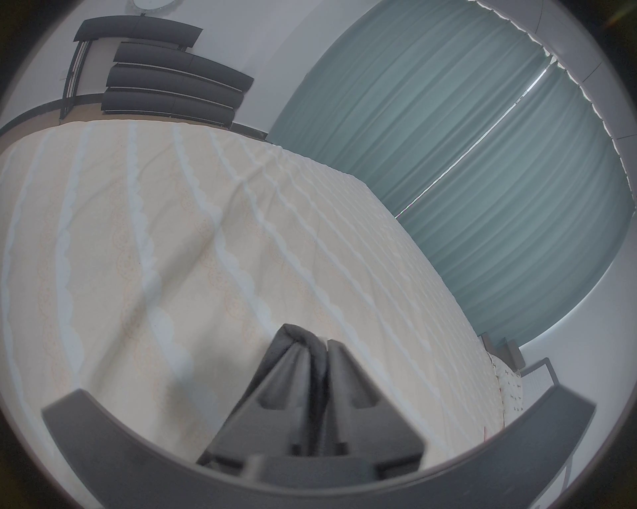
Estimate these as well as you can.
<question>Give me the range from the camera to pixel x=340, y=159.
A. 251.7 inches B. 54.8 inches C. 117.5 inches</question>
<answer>B</answer>
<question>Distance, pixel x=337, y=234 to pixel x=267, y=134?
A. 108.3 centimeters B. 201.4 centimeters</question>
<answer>B</answer>
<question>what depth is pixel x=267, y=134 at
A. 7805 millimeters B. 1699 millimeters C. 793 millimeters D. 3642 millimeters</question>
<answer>B</answer>
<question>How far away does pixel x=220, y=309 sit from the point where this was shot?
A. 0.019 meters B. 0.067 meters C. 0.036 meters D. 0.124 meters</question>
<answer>D</answer>
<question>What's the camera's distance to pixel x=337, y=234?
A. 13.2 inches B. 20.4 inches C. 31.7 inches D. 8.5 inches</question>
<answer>A</answer>
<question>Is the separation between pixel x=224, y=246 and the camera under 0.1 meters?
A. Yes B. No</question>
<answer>B</answer>
